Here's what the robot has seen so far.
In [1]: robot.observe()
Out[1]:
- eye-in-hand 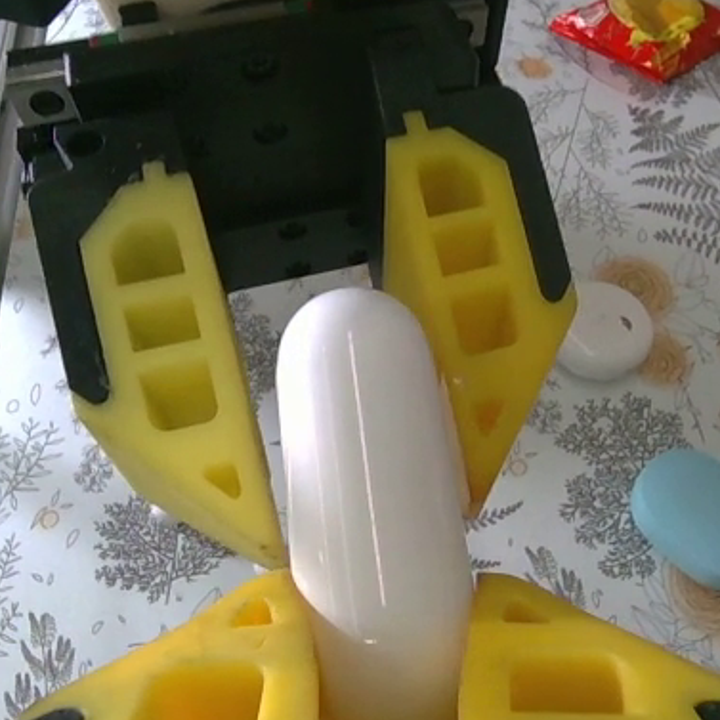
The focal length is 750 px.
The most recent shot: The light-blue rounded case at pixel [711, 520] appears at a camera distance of 285 mm.
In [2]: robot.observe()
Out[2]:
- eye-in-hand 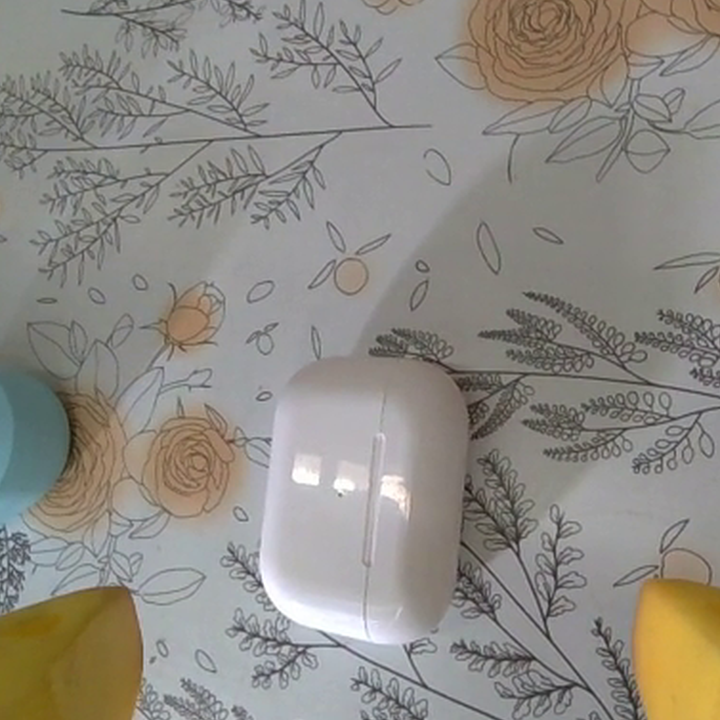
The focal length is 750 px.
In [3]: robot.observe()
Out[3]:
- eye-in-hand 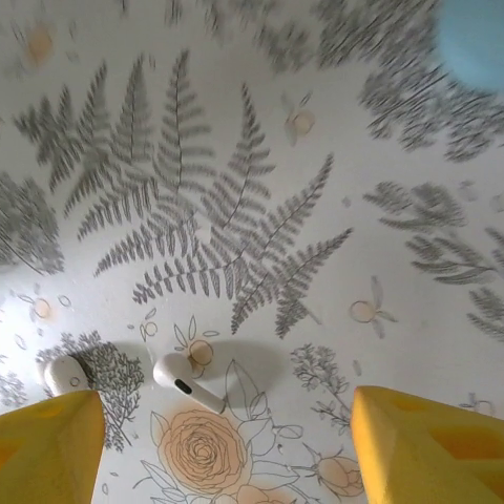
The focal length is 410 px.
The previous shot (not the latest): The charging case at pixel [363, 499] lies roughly 59 mm from the fingertips.
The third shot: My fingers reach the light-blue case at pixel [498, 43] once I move 76 mm right, 76 mm up and 56 mm forward.
